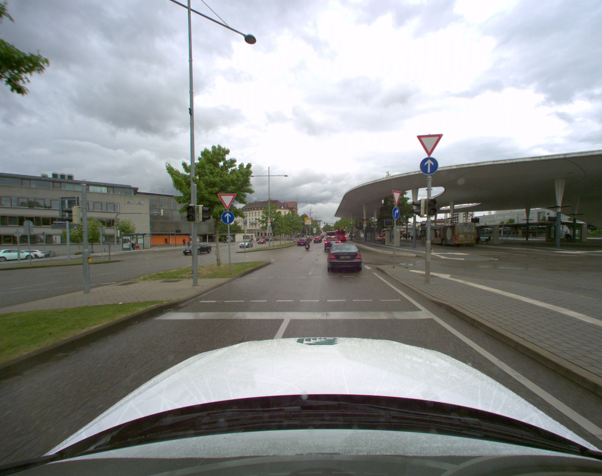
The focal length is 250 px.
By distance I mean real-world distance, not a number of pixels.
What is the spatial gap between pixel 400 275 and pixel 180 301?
7722mm

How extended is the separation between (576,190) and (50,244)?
8404cm

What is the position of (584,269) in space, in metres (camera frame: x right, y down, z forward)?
(12.45, 1.35, 10.19)

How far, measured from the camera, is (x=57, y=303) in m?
7.10

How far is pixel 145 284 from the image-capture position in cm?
952

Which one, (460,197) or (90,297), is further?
(460,197)

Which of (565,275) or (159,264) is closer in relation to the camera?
(565,275)

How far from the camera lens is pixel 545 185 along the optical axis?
2709cm

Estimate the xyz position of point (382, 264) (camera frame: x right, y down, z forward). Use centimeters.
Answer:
(427, 139, 1265)

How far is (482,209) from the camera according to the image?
5525 cm

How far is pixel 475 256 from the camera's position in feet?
53.4

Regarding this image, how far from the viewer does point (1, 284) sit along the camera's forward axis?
11.5 metres

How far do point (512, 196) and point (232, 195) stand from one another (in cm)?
4262

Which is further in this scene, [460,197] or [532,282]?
[460,197]

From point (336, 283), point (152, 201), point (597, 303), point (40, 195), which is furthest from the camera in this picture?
point (152, 201)

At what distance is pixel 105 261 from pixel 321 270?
2074 cm

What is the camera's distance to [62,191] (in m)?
49.3

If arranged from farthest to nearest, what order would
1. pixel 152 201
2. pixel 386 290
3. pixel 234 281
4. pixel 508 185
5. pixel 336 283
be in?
pixel 152 201 → pixel 508 185 → pixel 234 281 → pixel 336 283 → pixel 386 290

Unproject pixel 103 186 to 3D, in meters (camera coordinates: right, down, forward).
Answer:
(-40.92, -10.40, 53.99)

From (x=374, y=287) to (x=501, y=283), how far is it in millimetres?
3670

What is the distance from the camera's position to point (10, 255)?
32.5m

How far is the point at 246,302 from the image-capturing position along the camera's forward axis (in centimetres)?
639

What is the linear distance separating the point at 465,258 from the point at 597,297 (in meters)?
11.3
